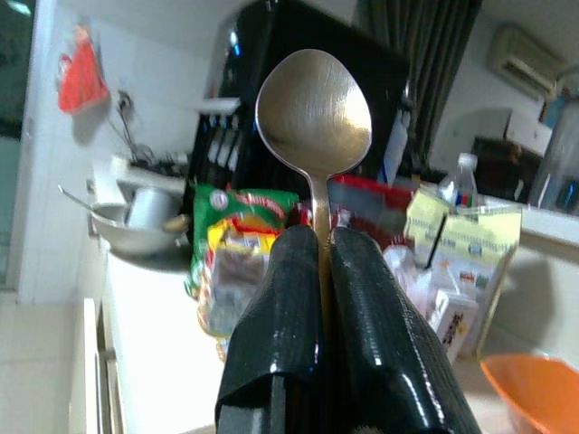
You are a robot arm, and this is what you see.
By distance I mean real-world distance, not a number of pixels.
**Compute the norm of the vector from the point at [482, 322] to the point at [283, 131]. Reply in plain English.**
Approximately 51.3 cm.

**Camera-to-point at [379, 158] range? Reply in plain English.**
Around 71.4 cm.

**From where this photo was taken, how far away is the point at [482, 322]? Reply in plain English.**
Around 52.3 cm.

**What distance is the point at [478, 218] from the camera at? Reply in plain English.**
That's 55.7 cm.

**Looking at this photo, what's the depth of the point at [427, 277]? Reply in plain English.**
Somewhere near 44.2 cm.

